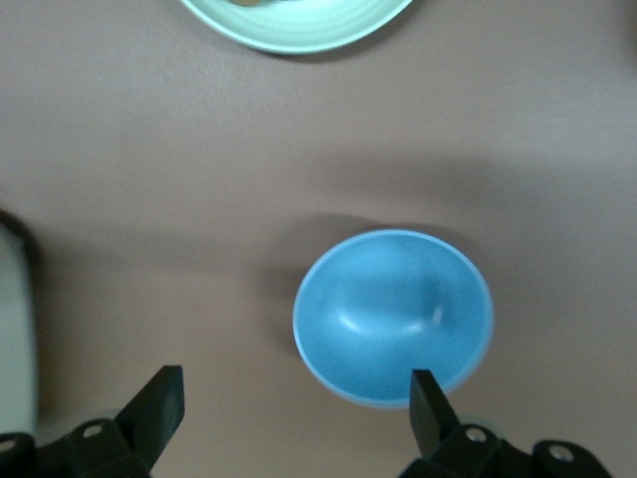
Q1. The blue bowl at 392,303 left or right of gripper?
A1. right

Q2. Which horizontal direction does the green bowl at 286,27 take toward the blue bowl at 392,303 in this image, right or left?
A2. right

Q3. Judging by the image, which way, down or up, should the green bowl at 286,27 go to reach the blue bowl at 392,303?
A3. down

